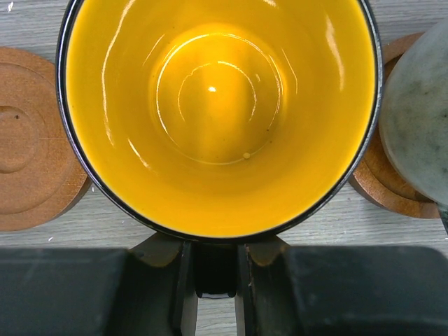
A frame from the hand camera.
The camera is 172 mm above the table.
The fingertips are 24 mm off the table.
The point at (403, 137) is 49 mm above the table.
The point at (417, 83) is 59 mm above the table.
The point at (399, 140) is 46 mm above the table.
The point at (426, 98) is 64 mm above the table.
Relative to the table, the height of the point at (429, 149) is 62 mm.
